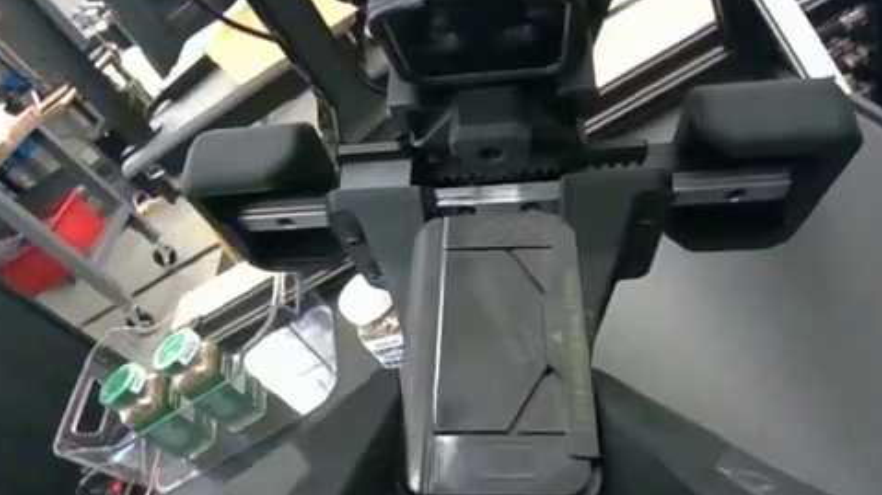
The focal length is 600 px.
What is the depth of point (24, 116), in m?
2.54
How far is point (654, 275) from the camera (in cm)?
45.3
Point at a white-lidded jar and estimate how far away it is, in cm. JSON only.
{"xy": [365, 302], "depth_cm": 43.8}
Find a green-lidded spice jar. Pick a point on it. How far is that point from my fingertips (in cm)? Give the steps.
Where the fingertips would meet: pixel (489, 392), depth ≈ 11.0 cm
Green-lidded spice jar: pixel (137, 391), depth ≈ 53.9 cm
Forward = object depth − fingertip depth = 53.9 − 11.0 = 42.9 cm
Right of the fingertips ≈ -28.0 cm
Down from the fingertips ≈ 7.4 cm
Straight-line distance = √(forward² + right² + down²) = √(42.9² + (-28.0)² + 7.4²) = 51.8 cm
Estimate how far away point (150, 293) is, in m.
3.09
